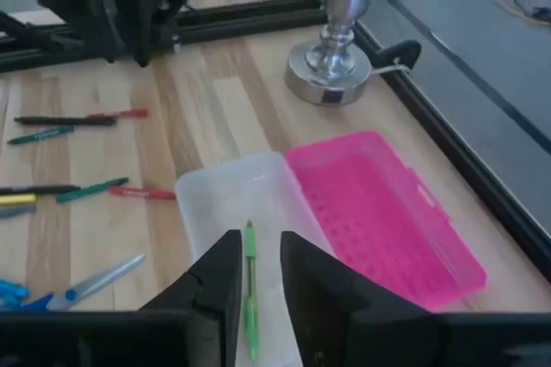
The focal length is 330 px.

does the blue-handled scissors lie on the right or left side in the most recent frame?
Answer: Left.
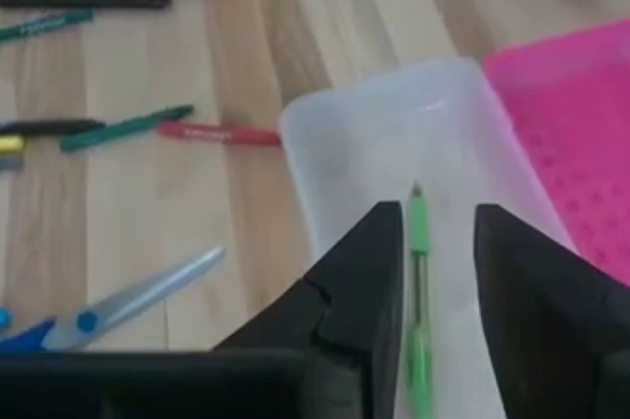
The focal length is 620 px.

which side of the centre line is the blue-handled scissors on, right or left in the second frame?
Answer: Left.
